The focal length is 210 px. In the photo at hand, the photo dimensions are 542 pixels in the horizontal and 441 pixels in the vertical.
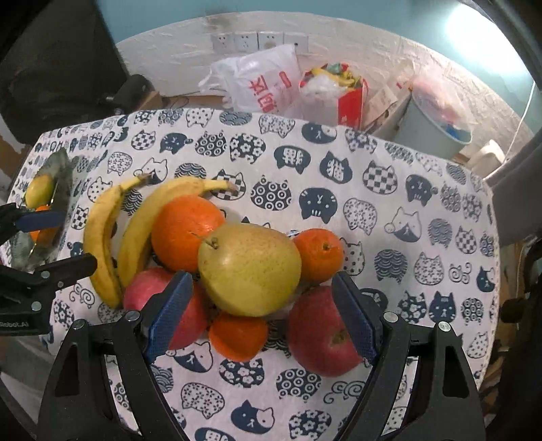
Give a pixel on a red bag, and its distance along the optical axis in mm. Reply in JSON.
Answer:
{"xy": [340, 93], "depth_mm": 423}

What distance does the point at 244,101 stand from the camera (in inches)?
22.43

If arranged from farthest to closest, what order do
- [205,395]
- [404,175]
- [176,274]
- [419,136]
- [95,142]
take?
[419,136], [95,142], [404,175], [205,395], [176,274]

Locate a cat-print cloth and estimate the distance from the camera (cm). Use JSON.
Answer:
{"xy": [373, 210], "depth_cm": 19.8}

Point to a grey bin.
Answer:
(437, 122)

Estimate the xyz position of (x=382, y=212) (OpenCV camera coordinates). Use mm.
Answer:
(128, -8, 196)

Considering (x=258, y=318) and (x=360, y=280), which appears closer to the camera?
(x=258, y=318)

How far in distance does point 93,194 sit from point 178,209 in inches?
6.56

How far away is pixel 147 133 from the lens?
24.7 centimetres

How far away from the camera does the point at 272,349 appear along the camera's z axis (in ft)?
0.536

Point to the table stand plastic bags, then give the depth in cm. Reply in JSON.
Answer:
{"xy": [261, 78], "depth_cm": 51.7}

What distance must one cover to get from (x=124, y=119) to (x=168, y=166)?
15.5 centimetres

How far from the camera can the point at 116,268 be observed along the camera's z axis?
188 millimetres

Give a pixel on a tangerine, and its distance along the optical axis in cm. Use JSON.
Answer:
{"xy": [318, 254], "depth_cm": 15.3}

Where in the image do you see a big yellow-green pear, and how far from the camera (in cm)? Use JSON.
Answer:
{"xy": [249, 268], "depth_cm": 11.2}

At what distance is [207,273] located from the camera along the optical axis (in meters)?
0.117

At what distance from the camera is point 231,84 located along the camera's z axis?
0.544m

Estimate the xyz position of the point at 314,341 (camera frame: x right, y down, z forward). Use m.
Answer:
(0.035, 0.081, 0.120)

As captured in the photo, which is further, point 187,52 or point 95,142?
point 187,52

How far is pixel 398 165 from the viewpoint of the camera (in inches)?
7.45

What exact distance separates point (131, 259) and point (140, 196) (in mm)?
85

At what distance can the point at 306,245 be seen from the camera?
0.159 m

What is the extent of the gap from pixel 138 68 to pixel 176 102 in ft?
0.927
